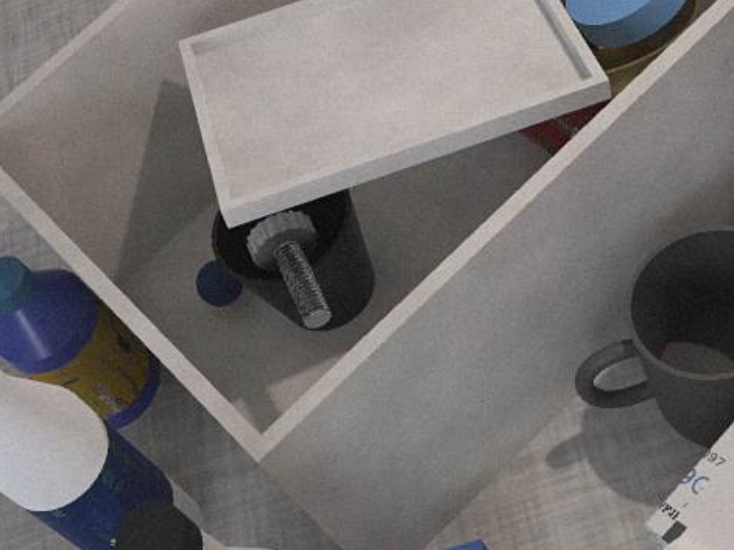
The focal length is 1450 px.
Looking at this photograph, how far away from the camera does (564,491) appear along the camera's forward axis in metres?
0.776

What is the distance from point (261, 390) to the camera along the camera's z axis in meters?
0.875

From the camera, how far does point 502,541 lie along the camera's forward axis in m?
0.774

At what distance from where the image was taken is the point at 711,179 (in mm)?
768

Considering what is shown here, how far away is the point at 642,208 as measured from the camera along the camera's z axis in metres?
0.739

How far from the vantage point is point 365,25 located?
33.00 inches

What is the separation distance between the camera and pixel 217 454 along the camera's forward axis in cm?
86.6

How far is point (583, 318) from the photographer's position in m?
0.762

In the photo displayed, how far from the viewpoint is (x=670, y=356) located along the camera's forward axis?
79.2 centimetres
